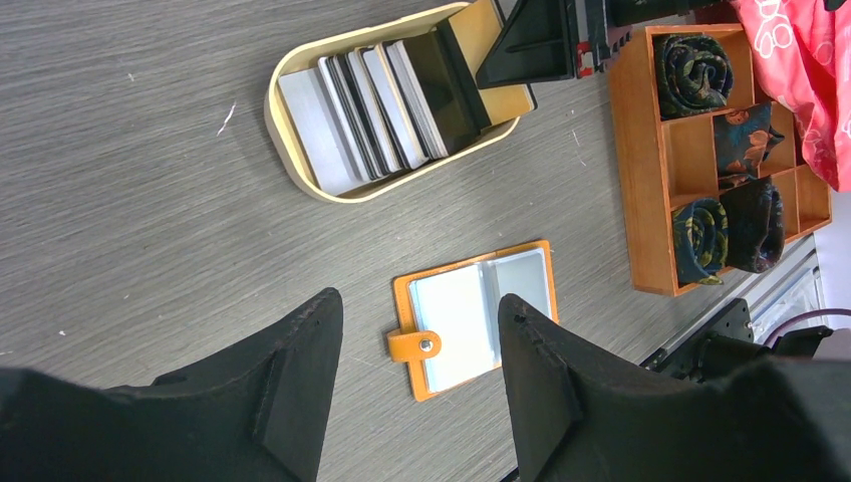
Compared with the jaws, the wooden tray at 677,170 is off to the right.
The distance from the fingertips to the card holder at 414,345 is nineteen centimetres.
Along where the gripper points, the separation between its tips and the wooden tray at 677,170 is twenty-nine centimetres.
